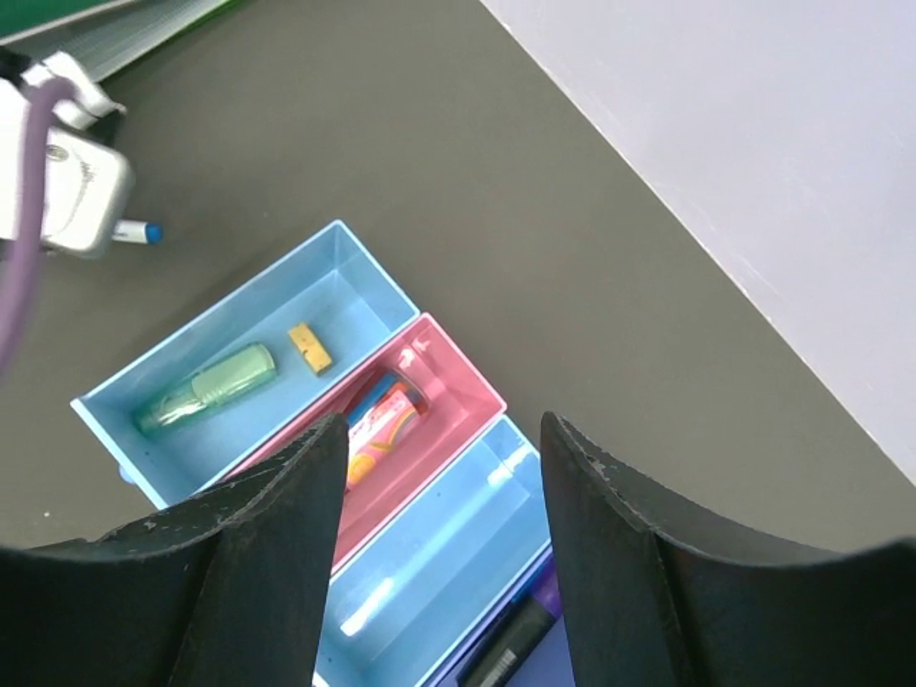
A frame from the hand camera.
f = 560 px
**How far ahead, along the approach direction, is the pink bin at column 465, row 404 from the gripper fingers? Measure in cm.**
Along the gripper's pointing direction, the pink bin at column 465, row 404 lies ahead of the fingertips by 13.6 centimetres.

